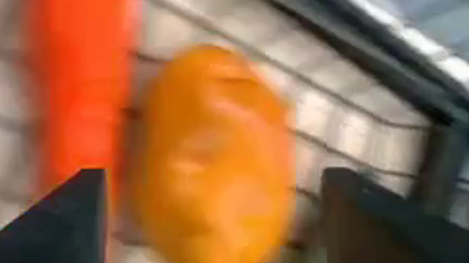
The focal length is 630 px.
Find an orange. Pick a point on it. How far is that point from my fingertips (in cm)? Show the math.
Where the fingertips would meet: pixel (232, 202), depth ≈ 10.9 cm
Orange: pixel (214, 164), depth ≈ 22.9 cm
Forward = object depth − fingertip depth = 22.9 − 10.9 = 12.0 cm
Right of the fingertips ≈ 0.5 cm
Down from the fingertips ≈ 0.6 cm
Total distance = √(forward² + right² + down²) = √(12.0² + 0.5² + 0.6²) = 12.0 cm
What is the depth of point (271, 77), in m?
0.308
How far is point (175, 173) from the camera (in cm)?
22.7
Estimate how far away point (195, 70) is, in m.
0.242
